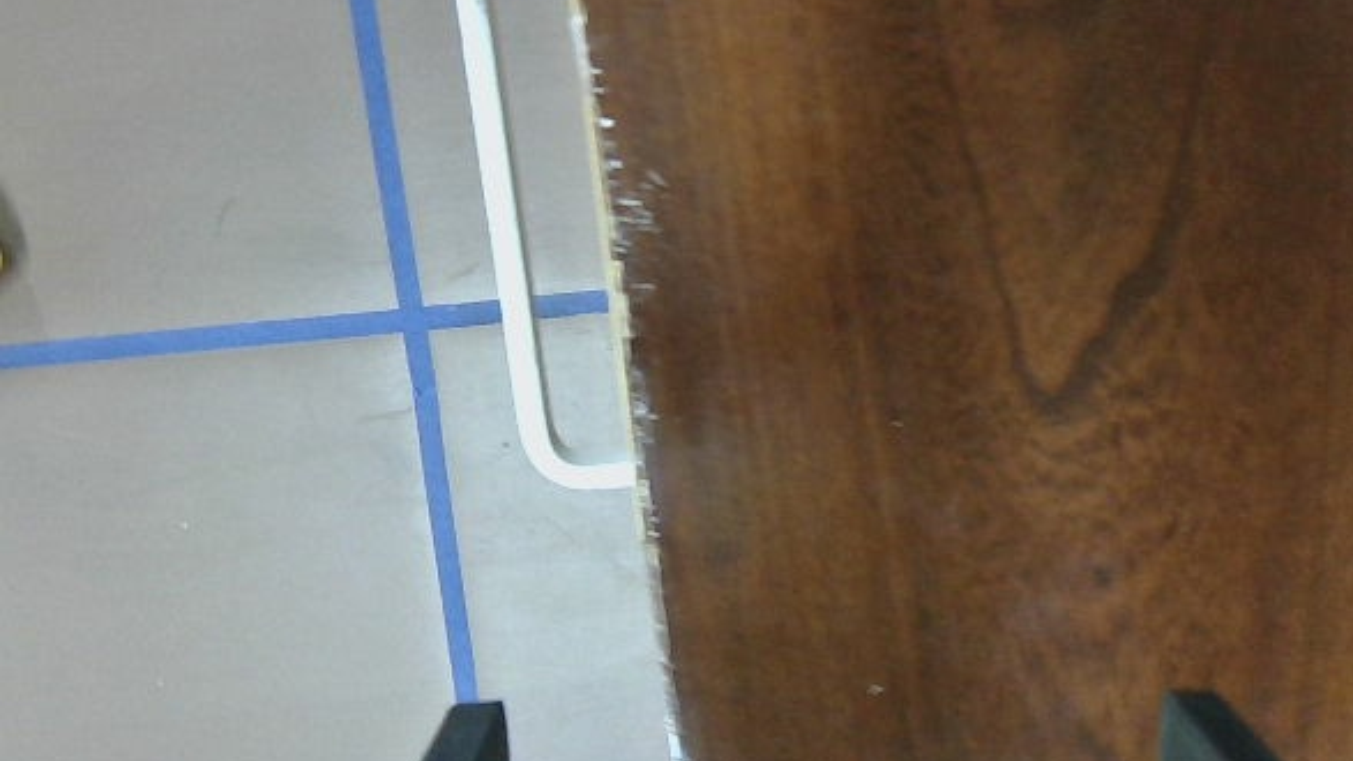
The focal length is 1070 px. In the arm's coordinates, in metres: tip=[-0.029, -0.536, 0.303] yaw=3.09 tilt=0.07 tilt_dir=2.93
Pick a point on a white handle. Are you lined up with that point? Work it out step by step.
White handle: pixel (499, 192)
Spot straight below the gripper: (769, 527)
Gap right in the picture ≈ -0.092 m
Gap up in the picture ≈ 0.084 m
Picture right, in the arm's axes = (cos(yaw), sin(yaw)) = (cos(3.09), sin(3.09)) = (-0.999, 0.052)
Picture up, in the arm's axes = (-sin(yaw), cos(yaw)) = (-0.052, -0.999)
Move = gap right · picture right + gap up · picture up = -0.092 · (-0.999, 0.052) + 0.084 · (-0.052, -0.999) = (0.088, -0.089) m
New position = tip + move = (-0.029, -0.536) + (0.088, -0.089) = (0.059, -0.625) m
Distance to move = √(0.088² + (-0.089)²) = 0.125 m
Lined up (within 0.02 m)? 0.125 ≥ 0.02, so no
